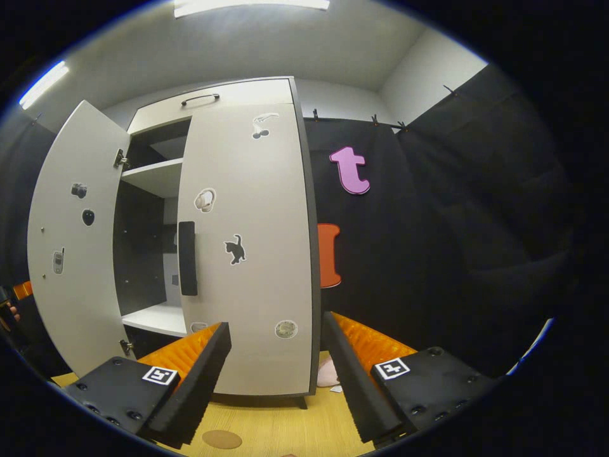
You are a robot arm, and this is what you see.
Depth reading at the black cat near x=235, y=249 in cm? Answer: About 33.5 cm.
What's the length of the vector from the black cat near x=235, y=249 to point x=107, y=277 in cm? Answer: About 37.6 cm.
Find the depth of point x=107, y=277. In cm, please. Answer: About 31.0 cm.
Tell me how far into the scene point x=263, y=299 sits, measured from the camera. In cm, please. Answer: About 32.9 cm.
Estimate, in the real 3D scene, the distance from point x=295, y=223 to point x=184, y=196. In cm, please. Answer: About 22.5 cm.
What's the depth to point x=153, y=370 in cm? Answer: About 5.0 cm.
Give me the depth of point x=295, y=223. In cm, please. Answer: About 35.9 cm.
